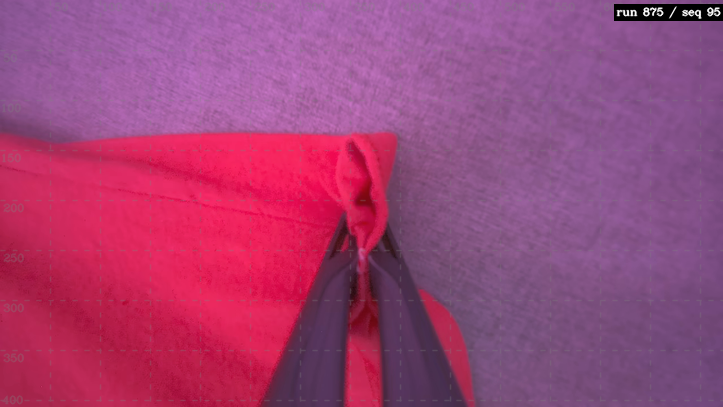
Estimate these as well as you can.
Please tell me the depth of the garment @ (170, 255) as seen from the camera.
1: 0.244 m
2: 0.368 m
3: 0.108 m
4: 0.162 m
3
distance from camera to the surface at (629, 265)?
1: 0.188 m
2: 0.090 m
2
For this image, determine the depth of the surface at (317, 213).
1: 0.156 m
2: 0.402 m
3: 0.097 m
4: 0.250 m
3
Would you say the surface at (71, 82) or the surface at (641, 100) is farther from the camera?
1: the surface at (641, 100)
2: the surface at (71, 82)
2
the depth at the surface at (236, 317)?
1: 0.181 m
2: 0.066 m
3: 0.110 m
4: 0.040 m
3
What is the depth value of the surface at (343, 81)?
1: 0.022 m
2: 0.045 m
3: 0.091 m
3
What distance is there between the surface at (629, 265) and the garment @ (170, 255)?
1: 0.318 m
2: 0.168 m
2
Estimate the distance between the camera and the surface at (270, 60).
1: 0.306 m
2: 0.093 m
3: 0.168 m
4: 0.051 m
2
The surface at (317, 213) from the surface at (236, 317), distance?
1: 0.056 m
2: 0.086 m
1
